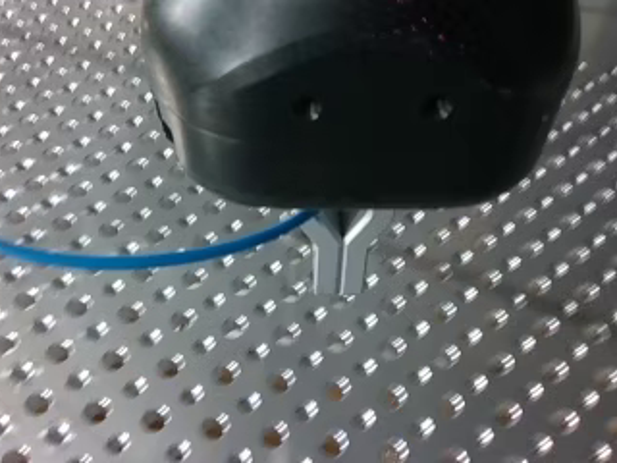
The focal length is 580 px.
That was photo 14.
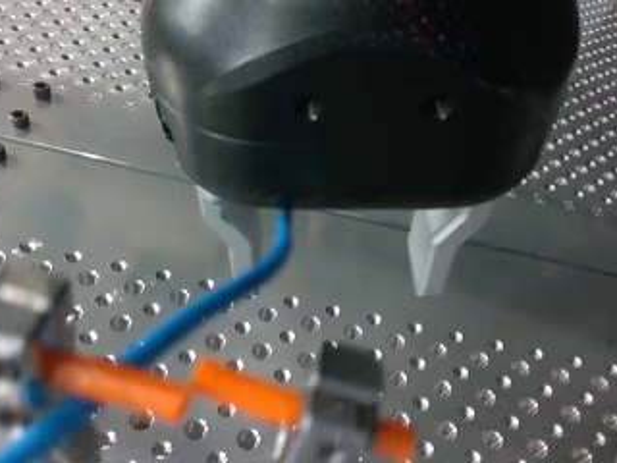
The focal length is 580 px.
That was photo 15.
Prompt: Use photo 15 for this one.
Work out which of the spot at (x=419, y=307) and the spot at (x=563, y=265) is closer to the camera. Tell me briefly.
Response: The spot at (x=419, y=307).

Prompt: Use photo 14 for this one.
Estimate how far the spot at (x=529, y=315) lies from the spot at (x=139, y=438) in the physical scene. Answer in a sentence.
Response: I'd say 6.1 in.

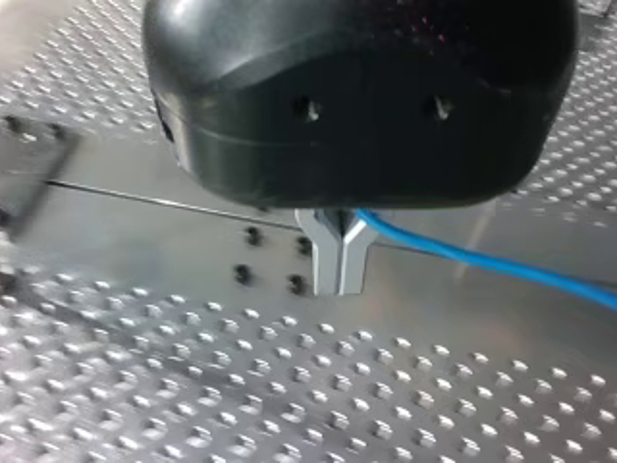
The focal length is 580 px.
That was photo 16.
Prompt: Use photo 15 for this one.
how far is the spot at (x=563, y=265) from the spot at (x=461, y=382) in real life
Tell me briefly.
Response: Close to 4.6 in.

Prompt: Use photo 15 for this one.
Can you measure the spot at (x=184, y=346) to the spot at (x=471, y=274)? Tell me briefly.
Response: About 6.2 in, straight-line.

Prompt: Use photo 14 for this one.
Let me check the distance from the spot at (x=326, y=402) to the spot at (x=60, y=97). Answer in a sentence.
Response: They're about 8.2 in apart.

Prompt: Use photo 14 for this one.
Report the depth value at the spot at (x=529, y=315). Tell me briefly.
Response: Somewhere near 9.3 in.

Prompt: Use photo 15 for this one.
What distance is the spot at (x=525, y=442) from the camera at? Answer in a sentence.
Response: Its depth is about 9.7 in.

